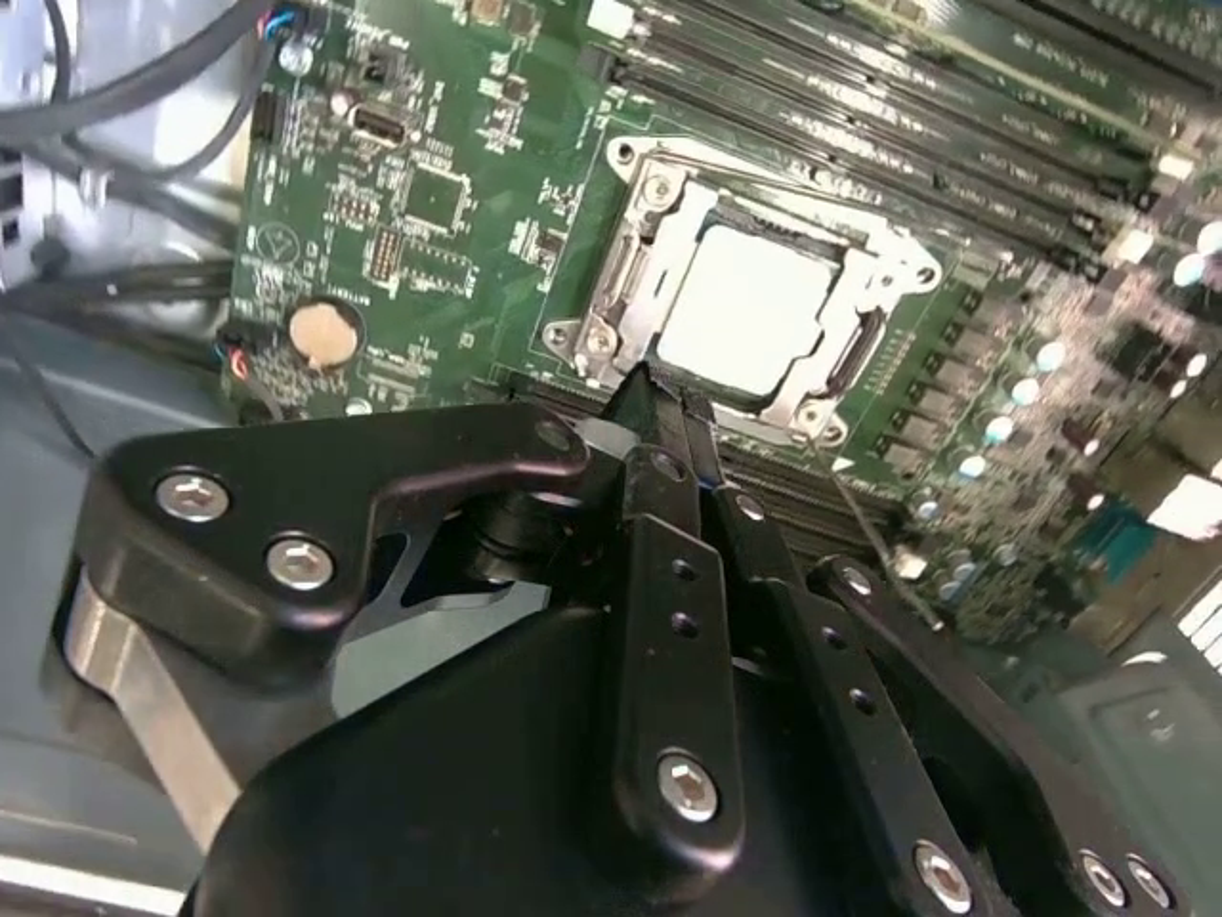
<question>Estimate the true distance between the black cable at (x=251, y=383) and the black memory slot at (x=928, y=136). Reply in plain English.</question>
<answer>The distance of the black cable at (x=251, y=383) from the black memory slot at (x=928, y=136) is about 213 mm.</answer>
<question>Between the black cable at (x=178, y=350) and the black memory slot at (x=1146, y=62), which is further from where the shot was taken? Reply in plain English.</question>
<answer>Depth comparison of the black memory slot at (x=1146, y=62) and the black cable at (x=178, y=350): the farther is the black cable.</answer>
